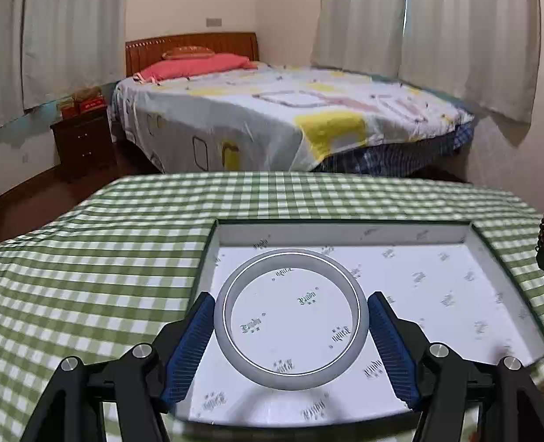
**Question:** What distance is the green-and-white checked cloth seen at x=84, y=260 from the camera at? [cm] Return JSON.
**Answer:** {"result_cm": 28.3}

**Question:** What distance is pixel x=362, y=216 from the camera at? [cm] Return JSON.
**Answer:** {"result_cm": 38.0}

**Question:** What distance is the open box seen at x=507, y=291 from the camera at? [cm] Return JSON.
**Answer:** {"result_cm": 20.8}

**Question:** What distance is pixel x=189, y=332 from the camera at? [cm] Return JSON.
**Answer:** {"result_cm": 8.3}

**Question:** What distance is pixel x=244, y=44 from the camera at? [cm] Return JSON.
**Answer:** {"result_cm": 235.5}

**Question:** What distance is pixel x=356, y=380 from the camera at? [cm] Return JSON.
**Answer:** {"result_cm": 17.4}

